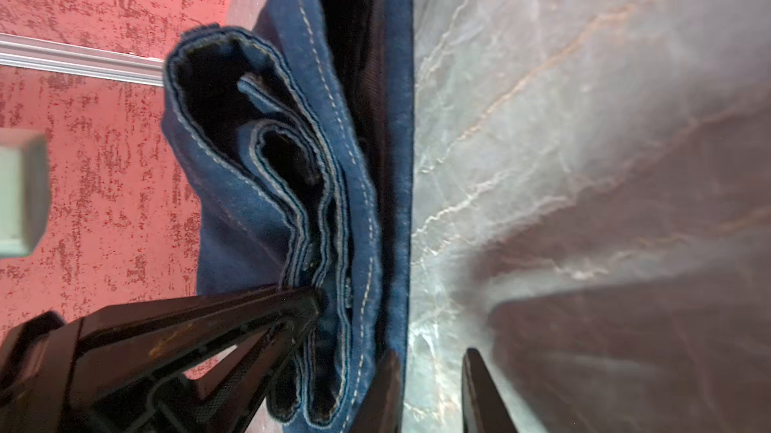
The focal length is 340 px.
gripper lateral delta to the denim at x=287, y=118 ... Left by 6cm
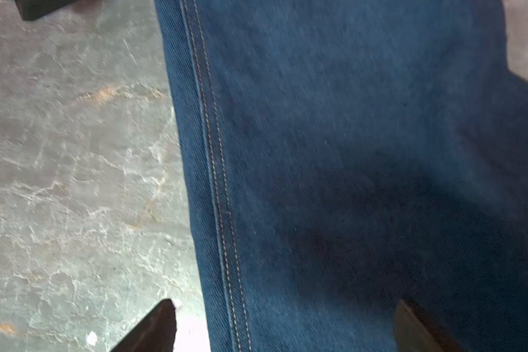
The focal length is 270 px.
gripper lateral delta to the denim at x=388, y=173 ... Right by 6cm
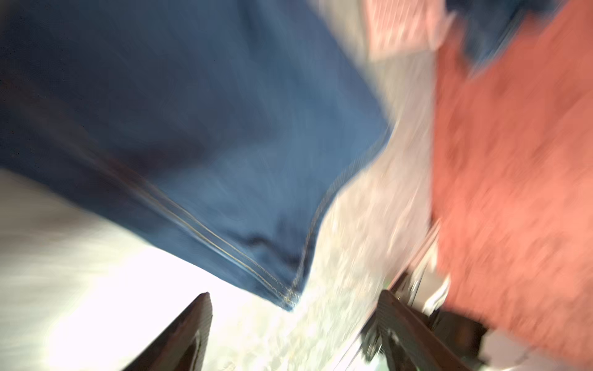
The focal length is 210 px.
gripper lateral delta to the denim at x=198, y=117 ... Left by 6cm
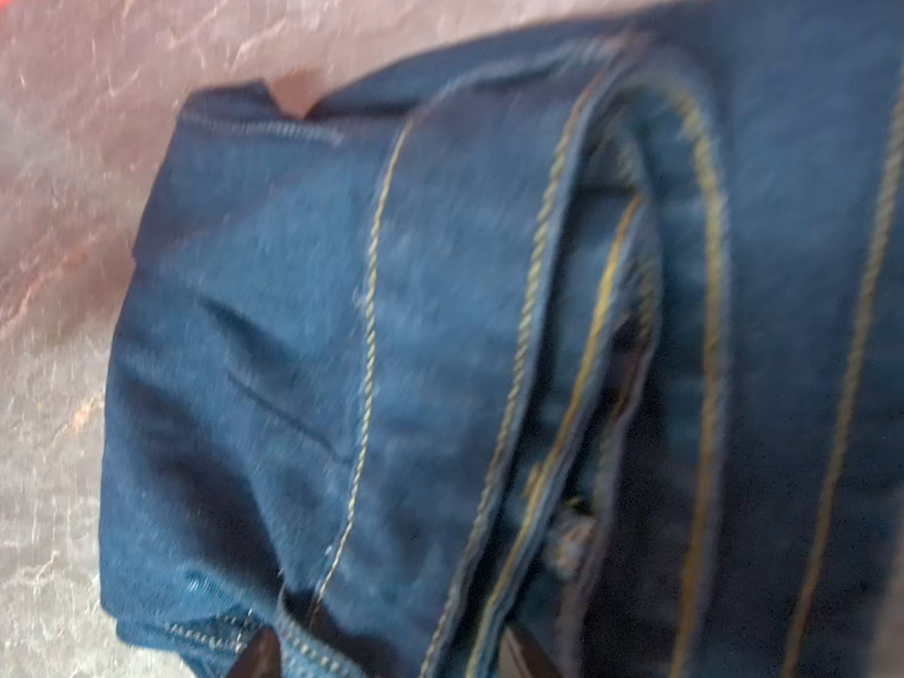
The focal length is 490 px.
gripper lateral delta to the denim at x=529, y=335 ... Right by 3cm
